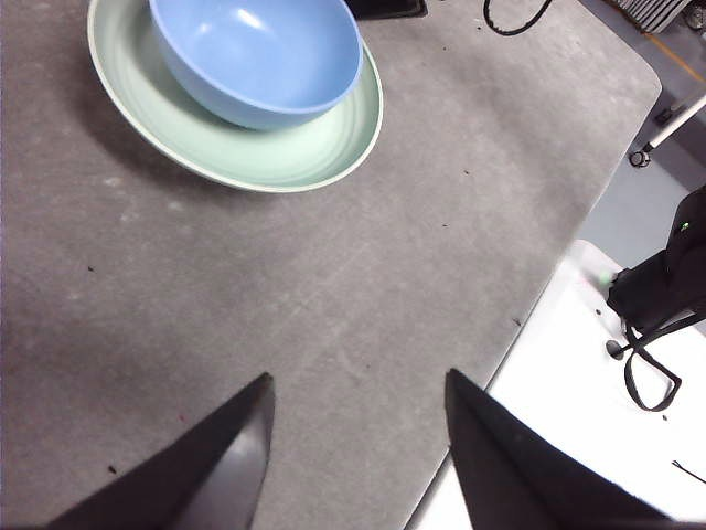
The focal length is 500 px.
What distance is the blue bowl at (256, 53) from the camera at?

It's 15.8 in away.

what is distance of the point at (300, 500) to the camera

Around 11.8 in.

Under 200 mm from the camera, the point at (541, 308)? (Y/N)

N

